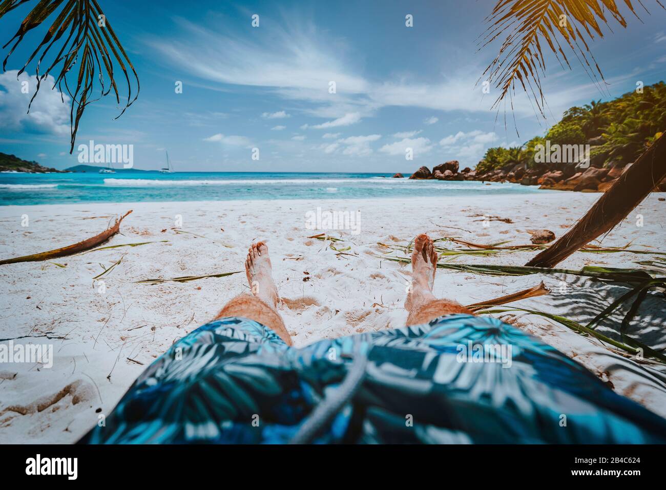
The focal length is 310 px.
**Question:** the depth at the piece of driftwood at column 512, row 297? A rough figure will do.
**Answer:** approximately 47 inches

